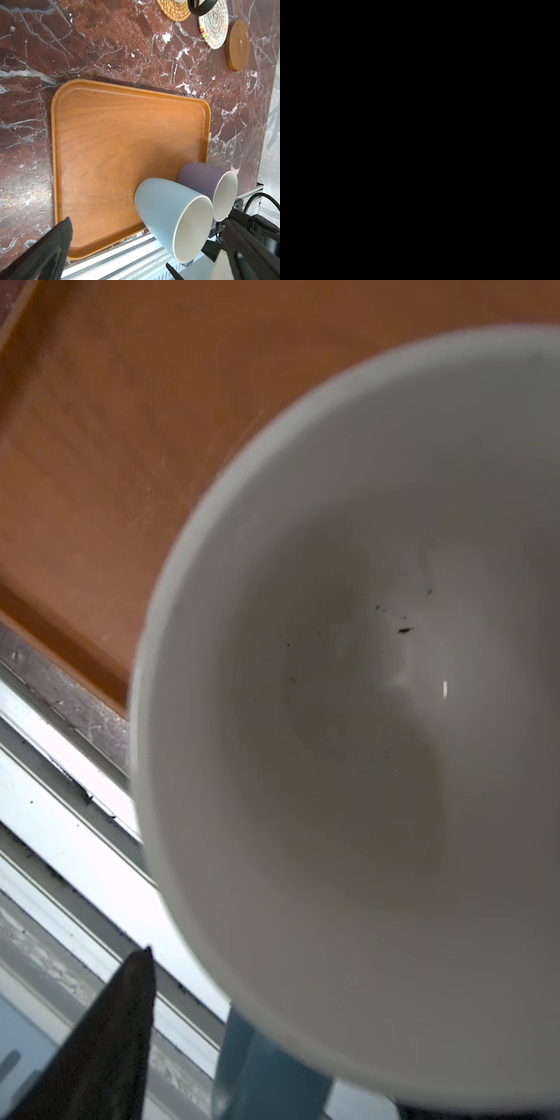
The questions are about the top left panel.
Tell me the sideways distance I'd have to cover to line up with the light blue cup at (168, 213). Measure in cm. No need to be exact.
3 centimetres right.
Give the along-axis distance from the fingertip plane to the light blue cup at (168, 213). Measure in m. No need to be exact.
Still 0.08 metres.
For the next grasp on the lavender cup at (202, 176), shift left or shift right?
The lavender cup at (202, 176)? right.
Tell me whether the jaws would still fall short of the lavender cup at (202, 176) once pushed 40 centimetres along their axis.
No.
